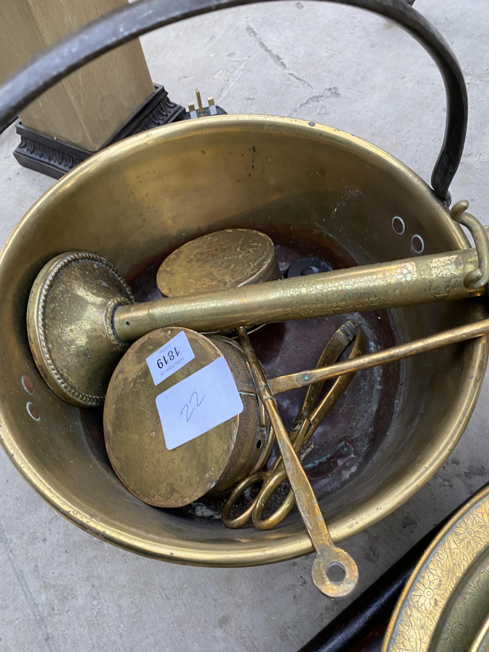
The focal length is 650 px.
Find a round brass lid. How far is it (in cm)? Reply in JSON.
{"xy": [148, 434], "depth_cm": 44.7}
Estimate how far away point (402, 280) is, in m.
0.406
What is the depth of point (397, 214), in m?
0.469
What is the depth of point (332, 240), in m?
0.539
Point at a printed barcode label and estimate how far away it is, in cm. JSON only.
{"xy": [170, 358], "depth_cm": 45.2}
